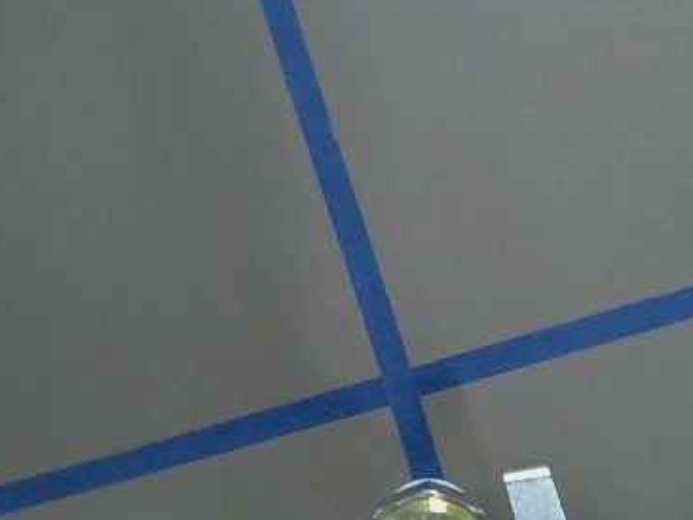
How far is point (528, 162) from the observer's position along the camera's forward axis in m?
0.28

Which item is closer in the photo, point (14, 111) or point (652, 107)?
point (652, 107)

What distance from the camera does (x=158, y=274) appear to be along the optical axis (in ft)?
0.97

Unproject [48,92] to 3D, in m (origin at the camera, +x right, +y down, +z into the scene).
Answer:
(-0.100, -0.056, 0.299)

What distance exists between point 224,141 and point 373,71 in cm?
5.4

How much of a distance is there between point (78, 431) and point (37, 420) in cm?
1.5

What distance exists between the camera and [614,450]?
10.99 inches

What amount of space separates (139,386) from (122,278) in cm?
3.7

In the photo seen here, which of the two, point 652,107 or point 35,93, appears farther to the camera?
point 35,93

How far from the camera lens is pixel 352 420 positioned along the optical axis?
28.9 cm

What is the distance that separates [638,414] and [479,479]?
2.18 inches

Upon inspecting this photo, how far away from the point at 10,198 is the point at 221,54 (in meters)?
0.09

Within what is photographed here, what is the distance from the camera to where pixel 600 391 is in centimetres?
27.9

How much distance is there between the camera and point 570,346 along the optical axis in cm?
28.0

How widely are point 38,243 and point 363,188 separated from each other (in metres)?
0.11

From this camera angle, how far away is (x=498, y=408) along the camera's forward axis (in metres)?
0.28

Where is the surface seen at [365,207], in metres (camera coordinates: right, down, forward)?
(0.006, -0.017, 0.287)

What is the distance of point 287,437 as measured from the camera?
0.957 feet

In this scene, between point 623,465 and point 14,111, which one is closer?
point 623,465

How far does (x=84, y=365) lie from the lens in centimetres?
29.9

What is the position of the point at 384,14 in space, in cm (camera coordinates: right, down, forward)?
(1.2, -7.9, 28.5)
